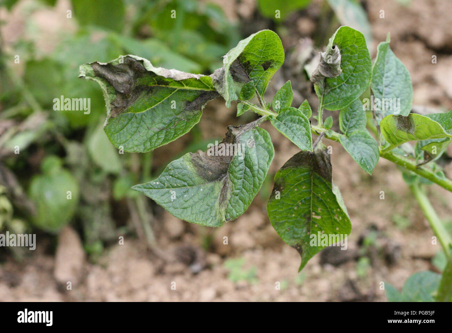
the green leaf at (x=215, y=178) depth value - 0.229 m
